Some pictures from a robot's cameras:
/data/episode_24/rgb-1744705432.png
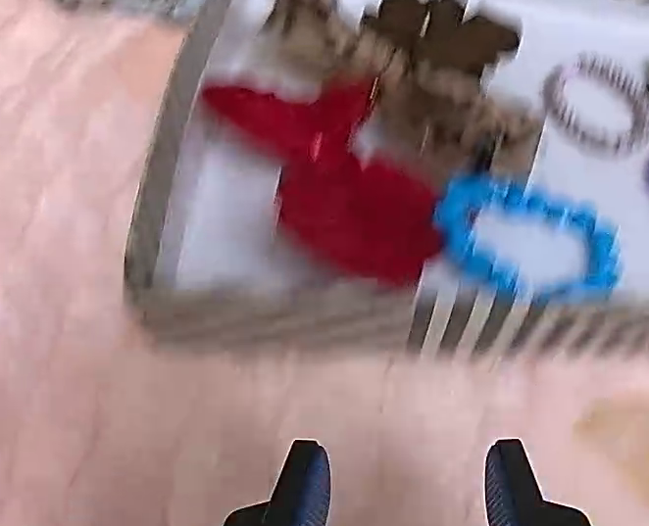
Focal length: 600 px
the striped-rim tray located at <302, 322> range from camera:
16 centimeters.
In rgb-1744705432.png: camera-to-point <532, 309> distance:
15 centimeters.
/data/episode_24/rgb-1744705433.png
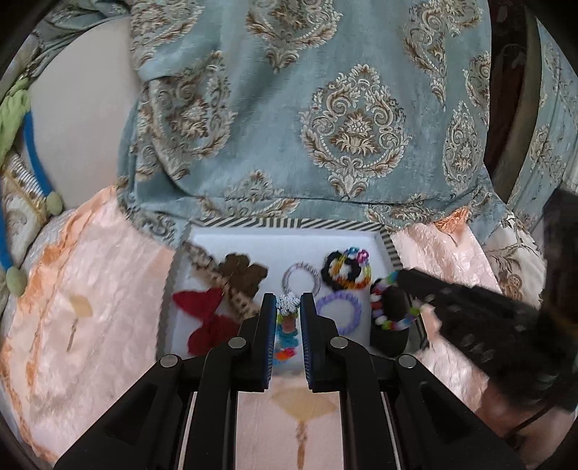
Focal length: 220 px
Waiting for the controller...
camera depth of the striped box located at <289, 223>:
35 centimeters.
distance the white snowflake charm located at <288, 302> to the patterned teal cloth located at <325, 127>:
33 centimeters.
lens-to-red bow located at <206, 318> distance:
24 centimeters.
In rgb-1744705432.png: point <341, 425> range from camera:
17 centimeters.
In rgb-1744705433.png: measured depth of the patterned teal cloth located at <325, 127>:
35 centimeters.
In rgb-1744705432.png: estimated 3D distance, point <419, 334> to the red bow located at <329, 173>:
6 centimeters.
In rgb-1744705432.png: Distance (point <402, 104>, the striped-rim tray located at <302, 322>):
10 centimeters.
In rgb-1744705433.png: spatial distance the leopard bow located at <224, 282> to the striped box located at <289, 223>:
14 centimeters.
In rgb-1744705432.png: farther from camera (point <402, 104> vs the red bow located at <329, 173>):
Point <402, 104>.
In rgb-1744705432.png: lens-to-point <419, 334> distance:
17 centimeters.
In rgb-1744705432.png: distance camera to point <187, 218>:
21 centimeters.
